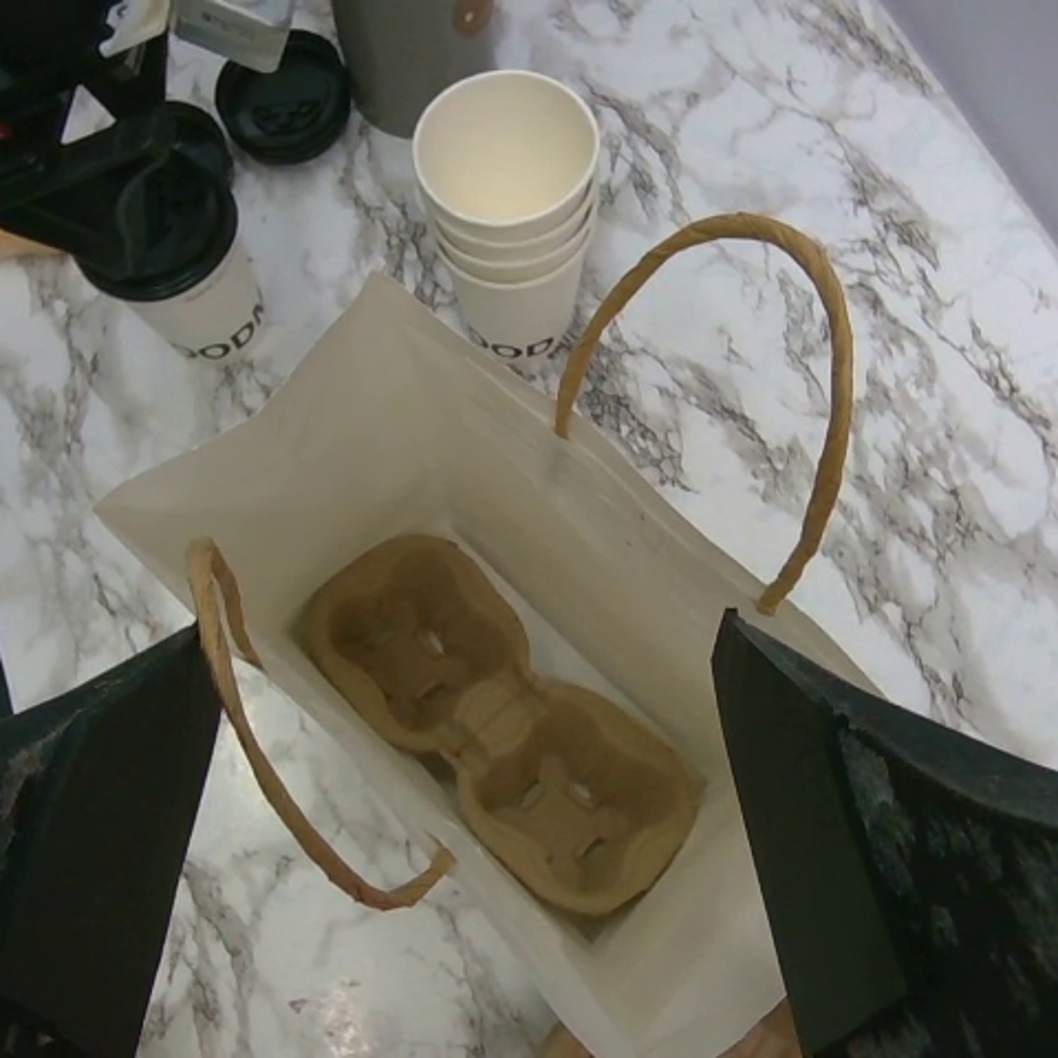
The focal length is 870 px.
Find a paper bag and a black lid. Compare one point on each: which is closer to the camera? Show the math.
Paper bag: pixel (400, 430), depth ≈ 34.4 cm
Black lid: pixel (283, 115), depth ≈ 59.3 cm
Comparison: 34.4 < 59.3
Answer: paper bag
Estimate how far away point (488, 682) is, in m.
0.448
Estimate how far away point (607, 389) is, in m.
0.544
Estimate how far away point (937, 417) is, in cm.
52.7
